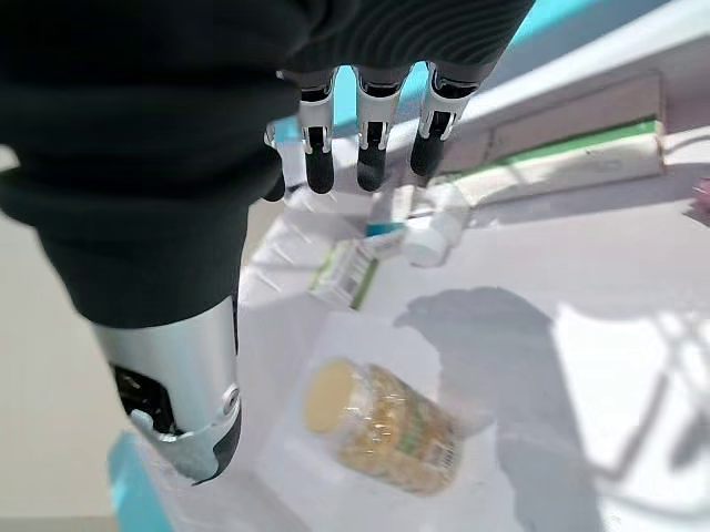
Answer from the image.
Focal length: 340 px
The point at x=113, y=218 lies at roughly 5.0 cm from the camera.
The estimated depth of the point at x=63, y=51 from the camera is 3.9 cm.
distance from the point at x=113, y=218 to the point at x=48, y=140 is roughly 1.2 cm
